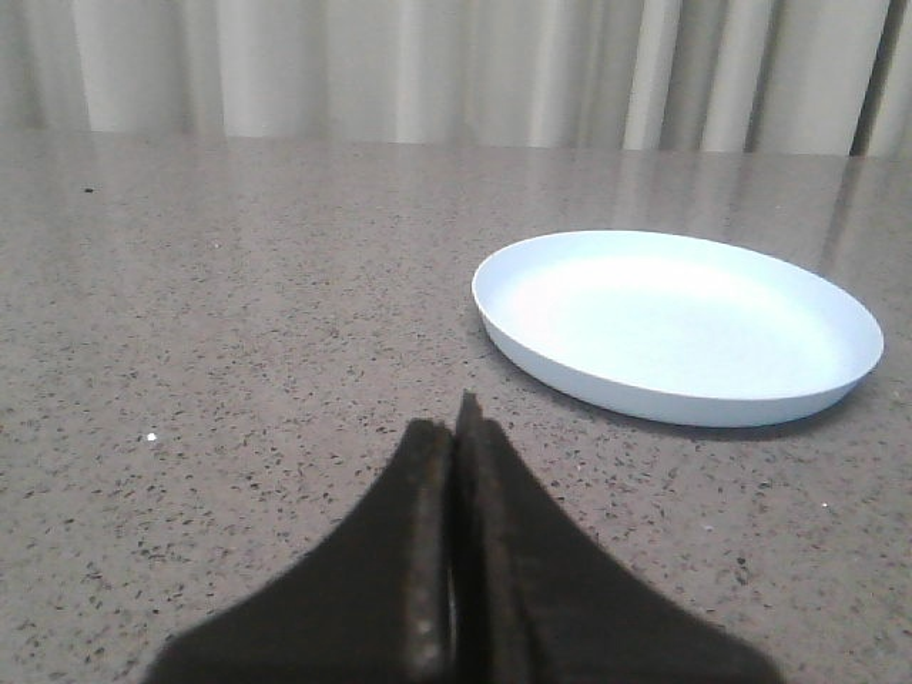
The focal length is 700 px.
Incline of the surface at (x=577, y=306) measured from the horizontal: 0°
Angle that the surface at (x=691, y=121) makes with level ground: 88°
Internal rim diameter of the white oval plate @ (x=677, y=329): 17.7 centimeters
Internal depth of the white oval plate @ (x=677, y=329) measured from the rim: 2.0 centimeters
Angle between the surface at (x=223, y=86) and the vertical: 1°
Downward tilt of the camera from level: 28°
